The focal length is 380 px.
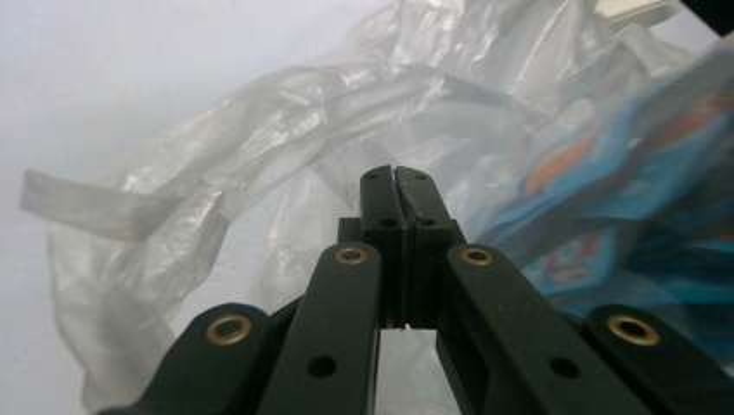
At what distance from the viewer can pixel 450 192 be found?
197 mm

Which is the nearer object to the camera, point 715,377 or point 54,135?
point 715,377

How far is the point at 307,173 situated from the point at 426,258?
4.38 inches

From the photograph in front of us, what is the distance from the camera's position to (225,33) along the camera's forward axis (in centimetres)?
20.7

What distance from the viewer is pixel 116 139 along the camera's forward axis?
0.528 feet

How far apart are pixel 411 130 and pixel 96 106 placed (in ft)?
0.501

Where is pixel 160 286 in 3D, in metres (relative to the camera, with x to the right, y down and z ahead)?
(-0.076, 0.029, 0.137)

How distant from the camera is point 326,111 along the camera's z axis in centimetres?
20.3

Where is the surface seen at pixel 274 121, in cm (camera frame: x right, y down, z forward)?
(-4.7, -4.4, 19.1)

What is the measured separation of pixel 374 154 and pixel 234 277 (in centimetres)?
9.4

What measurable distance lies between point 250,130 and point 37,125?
84 millimetres

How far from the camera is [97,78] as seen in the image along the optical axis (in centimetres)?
17.1

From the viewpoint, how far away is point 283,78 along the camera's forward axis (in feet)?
0.671

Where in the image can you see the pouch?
(624, 189)

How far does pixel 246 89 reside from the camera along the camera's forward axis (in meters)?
0.194

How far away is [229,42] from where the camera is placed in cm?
20.5

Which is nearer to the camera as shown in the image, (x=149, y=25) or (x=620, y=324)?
(x=620, y=324)

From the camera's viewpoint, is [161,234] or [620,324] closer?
[620,324]
